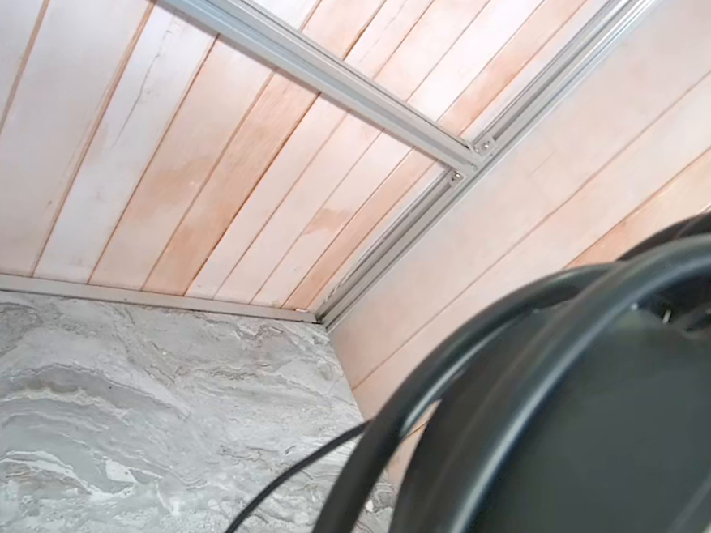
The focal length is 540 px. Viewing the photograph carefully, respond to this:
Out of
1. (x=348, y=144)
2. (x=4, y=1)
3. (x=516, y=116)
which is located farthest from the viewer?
(x=516, y=116)

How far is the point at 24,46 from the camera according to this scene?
1.683ft

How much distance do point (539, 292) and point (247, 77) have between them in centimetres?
58.6

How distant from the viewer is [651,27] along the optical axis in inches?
28.67

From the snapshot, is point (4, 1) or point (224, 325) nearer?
point (4, 1)

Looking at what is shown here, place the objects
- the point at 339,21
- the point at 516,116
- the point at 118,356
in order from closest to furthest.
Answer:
1. the point at 339,21
2. the point at 118,356
3. the point at 516,116

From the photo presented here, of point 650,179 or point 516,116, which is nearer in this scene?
point 650,179

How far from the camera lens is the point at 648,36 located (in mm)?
731

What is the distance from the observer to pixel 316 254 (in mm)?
902

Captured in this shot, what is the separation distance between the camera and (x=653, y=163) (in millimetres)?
704

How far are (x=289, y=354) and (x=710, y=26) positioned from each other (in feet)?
2.306

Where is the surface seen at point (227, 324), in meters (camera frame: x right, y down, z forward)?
(-0.189, 0.085, 0.821)

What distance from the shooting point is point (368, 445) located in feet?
0.306

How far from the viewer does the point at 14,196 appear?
1.979ft

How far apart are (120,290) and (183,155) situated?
0.208 m

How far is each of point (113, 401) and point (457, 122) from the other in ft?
1.867

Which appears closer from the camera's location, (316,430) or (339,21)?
(339,21)

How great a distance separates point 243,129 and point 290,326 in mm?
342

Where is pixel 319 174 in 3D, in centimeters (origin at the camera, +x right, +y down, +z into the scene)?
(-4.8, -11.4, 77.8)

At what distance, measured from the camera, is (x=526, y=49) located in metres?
0.756

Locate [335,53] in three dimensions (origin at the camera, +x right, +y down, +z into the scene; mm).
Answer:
(-21, -218, 646)

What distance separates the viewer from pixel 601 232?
735 millimetres

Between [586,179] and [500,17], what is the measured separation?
23.0 cm
